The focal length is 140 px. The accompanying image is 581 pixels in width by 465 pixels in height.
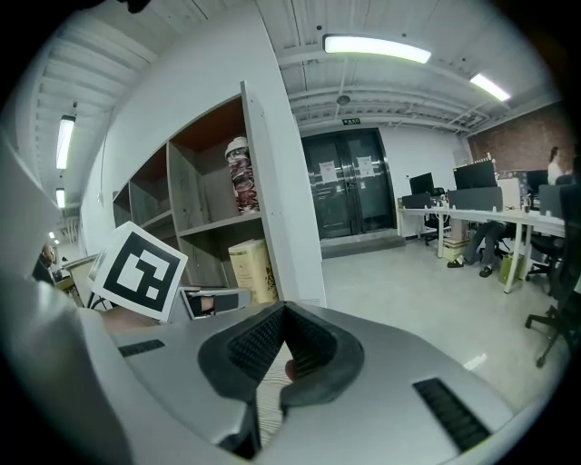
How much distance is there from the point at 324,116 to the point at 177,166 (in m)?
2.91

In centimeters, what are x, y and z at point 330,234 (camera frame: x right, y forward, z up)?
(87.3, 280.1, -2.0)

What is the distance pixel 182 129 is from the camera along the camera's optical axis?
242mm

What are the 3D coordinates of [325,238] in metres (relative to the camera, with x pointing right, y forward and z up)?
(0.765, 2.838, -0.097)

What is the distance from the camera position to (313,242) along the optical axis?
37.5 centimetres

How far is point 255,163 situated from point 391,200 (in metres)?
3.13

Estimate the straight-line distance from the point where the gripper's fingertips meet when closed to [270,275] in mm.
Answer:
175

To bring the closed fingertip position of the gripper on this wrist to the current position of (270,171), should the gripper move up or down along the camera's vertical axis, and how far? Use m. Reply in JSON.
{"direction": "up", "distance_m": 0.199}

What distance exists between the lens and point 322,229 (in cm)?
282.5

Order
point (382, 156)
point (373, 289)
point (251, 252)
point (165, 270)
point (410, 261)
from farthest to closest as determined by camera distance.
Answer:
point (382, 156)
point (410, 261)
point (373, 289)
point (251, 252)
point (165, 270)

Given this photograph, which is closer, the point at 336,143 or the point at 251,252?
the point at 251,252

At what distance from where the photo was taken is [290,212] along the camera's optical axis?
369 millimetres

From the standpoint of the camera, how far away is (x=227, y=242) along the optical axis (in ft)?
1.38

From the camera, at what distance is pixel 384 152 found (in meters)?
2.21

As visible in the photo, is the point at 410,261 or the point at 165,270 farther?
the point at 410,261

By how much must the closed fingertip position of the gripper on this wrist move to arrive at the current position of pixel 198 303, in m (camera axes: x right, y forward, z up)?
(-0.094, 0.020, -0.025)

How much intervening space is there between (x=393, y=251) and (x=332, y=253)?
3.706ft

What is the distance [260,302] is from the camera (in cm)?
23.8

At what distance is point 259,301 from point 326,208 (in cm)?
271.5

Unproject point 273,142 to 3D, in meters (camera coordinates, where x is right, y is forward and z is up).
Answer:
(-0.045, 0.348, 0.263)

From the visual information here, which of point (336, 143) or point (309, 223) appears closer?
point (309, 223)

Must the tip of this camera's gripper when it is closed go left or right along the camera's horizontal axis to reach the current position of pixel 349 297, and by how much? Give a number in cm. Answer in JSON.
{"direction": "right", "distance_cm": 70.1}

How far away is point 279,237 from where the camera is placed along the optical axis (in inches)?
11.34

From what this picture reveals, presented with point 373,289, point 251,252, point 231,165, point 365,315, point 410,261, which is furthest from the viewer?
point 410,261

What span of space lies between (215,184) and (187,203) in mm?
108

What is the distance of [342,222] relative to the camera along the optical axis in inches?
106.64

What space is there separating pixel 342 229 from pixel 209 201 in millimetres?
2700
